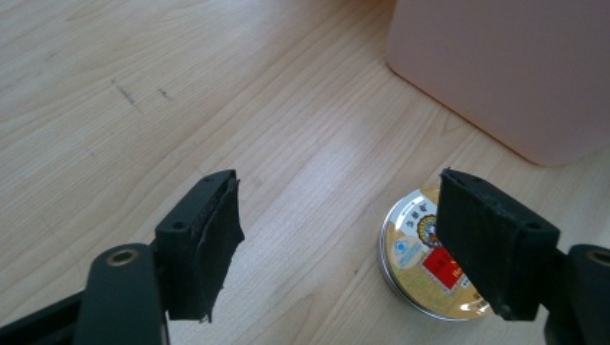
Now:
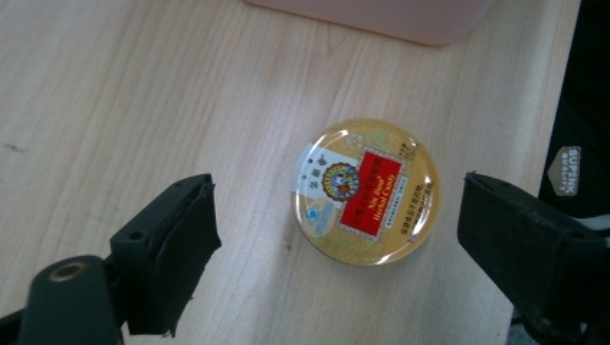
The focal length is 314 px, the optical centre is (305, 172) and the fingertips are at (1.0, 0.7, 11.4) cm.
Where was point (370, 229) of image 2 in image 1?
[447, 281]
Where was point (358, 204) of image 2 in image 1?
[443, 256]
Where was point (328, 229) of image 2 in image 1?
[410, 265]
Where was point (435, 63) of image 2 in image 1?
[528, 177]
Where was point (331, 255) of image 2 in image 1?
[406, 288]
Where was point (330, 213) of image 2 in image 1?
[416, 252]
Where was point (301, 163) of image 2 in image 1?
[405, 201]
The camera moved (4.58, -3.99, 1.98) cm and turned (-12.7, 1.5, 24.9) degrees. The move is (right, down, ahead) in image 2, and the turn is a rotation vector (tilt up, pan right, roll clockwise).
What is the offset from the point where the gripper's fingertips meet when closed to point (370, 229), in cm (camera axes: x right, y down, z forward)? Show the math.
Same point in image 1: (447, 281)
Lens distortion: small
Without the rotation = (447, 281) rotated by (12.7, -1.5, -24.9) degrees = (450, 145)
Shift in y = 145 - 229 = -84 px
Pixels from centre = 145 - 172 = -27 px
Depth = (focal length × move down - pixels from centre × move ahead) / shift = (314 × (-3.99) - (-27) × 1.98) / (-84) = (-1252.86 - (-53.46)) / (-84) = -1199.4 / (-84) = 14.3 cm
Right of the camera = (x - centre x) × depth / focal length = (370 - 305) × 14.3 / 314 = 3.0 cm
Down from the camera = (y - centre y) × depth / focal length = (229 - 172) × 14.3 / 314 = 2.6 cm
Offset = (right, down, depth) - fingertips = (3.0, 2.6, 14.3) - (1.0, 0.7, 11.4) = (2.0, 1.9, 2.9) cm
If I closed now, would that point be between the fingertips? no
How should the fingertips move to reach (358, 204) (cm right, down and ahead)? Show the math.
Same point in image 1: (443, 256)
Lens distortion: small
Without the rotation = (443, 256) rotated by (12.7, -1.5, -24.9) degrees = (439, 124)
Shift in x = 439 - 358 = 81 px
Pixels from centre = 439 - 305 = 134 px
Depth = (focal length × move right - pixels from centre × move ahead) / shift = (314 × 4.58 - 134 × 1.98) / 81 = (1438.12 - 265.32) / 81 = 1172.8 / 81 = 14.5 cm
Right of the camera = (x - centre x) × depth / focal length = (358 - 305) × 14.5 / 314 = 2.4 cm
Down from the camera = (y - centre y) × depth / focal length = (204 - 172) × 14.5 / 314 = 1.5 cm
Offset = (right, down, depth) - fingertips = (2.4, 1.5, 14.5) - (1.0, 0.7, 11.4) = (1.4, 0.8, 3.1) cm
If I closed now, would that point be between the fingertips? no
